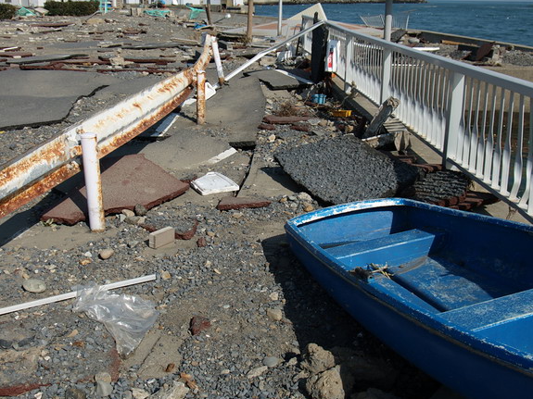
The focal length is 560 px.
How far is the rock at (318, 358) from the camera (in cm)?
337.1
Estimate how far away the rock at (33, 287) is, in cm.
432.0
